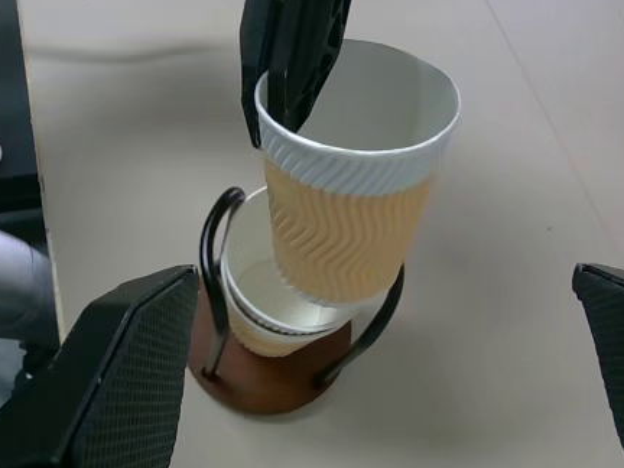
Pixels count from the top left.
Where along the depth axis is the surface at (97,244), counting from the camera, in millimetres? approx. 356 millimetres
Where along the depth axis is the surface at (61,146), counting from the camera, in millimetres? approx. 378 millimetres
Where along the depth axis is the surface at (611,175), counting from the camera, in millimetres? approx. 467 millimetres
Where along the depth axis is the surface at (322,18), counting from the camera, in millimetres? approx. 185 millimetres
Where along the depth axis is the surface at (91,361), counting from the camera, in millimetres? approx. 68 millimetres
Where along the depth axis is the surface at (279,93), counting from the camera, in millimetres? approx. 189 millimetres
